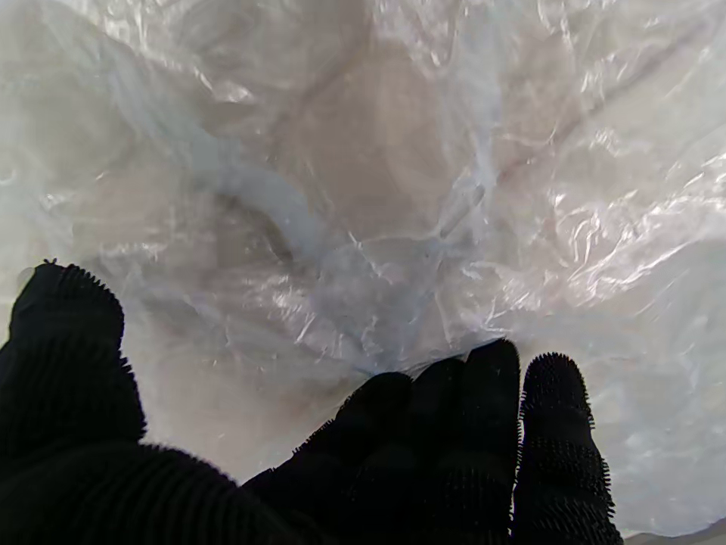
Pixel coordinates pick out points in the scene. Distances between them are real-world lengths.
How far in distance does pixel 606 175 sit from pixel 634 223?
2.1 centimetres

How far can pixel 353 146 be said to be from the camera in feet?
0.328

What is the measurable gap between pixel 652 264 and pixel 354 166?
0.107 m

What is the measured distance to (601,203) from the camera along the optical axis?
0.124m

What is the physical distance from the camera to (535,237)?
0.126 m

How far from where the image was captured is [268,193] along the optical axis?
0.349ft

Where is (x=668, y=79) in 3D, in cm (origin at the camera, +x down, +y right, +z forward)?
(-4.9, 7.8, 10.9)

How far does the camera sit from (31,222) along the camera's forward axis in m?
0.105

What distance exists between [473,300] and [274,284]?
6.2 cm

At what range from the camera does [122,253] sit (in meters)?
0.109

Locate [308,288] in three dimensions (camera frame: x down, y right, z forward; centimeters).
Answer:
(0.5, -1.6, 12.3)

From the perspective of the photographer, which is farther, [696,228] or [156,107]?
[696,228]

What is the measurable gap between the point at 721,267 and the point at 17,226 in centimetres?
22.0

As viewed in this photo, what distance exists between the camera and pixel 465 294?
13.0cm

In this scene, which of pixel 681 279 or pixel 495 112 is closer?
pixel 495 112

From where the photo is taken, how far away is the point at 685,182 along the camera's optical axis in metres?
0.125

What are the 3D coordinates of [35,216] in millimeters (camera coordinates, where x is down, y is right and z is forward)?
(-14, -84, 104)

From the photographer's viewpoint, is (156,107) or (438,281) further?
(438,281)

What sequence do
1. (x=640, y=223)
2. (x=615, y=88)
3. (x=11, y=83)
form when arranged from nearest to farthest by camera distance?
(x=11, y=83) → (x=615, y=88) → (x=640, y=223)

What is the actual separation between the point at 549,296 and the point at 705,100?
2.61 inches

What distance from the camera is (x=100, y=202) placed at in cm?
10.5

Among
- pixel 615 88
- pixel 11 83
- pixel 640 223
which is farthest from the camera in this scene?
pixel 640 223

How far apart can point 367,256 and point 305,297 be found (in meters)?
0.024
